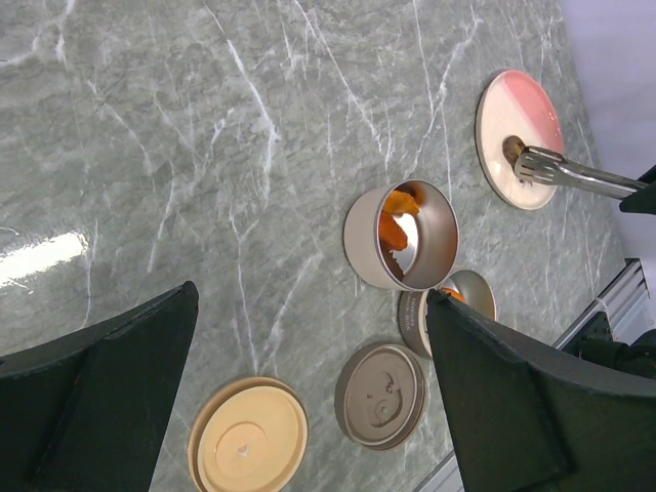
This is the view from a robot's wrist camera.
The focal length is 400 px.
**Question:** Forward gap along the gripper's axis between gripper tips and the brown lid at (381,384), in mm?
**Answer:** 88

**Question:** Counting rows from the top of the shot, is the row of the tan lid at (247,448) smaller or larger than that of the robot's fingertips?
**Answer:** Larger

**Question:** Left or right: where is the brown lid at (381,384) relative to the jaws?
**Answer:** right

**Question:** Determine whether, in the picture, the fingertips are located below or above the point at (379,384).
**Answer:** Above

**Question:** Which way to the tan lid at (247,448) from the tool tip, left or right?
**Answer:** left

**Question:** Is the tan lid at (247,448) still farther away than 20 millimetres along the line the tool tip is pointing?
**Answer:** No

